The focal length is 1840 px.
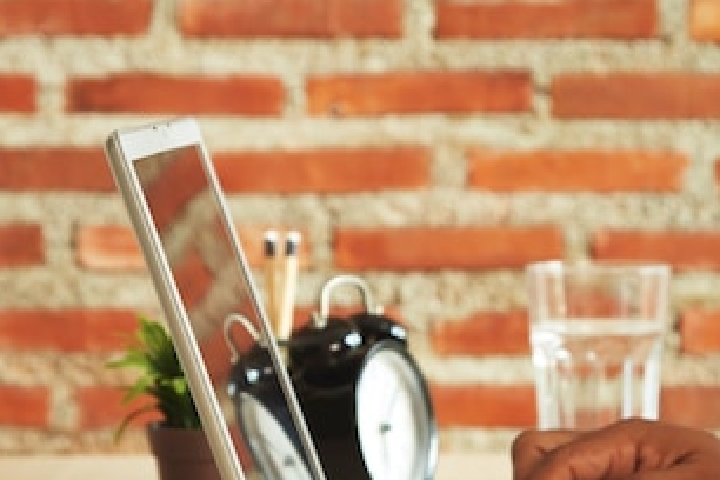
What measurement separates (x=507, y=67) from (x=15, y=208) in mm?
559

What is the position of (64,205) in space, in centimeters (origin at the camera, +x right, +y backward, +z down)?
(-32, -202, -4)

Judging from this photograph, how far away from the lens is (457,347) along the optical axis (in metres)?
2.01

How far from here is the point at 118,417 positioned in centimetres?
205

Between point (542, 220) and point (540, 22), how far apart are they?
214 mm

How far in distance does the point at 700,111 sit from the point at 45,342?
761 mm

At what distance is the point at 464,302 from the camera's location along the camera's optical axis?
2.01m

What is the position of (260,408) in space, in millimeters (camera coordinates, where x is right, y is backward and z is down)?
(-61, -1123, 103)

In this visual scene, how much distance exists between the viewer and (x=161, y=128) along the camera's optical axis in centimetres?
105

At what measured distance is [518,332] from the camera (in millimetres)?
2006

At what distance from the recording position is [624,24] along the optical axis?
199 centimetres

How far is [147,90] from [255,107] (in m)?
0.12

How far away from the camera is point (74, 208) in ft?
6.64

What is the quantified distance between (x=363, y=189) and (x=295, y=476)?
0.89 meters

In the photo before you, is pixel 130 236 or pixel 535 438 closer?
pixel 535 438

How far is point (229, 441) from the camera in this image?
913 millimetres

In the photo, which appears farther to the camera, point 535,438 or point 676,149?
point 676,149

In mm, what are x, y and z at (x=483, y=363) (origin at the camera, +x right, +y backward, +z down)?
(136, -2014, 136)

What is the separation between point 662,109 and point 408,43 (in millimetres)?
285

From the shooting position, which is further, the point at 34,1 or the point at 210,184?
the point at 34,1

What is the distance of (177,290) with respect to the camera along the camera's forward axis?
92 cm
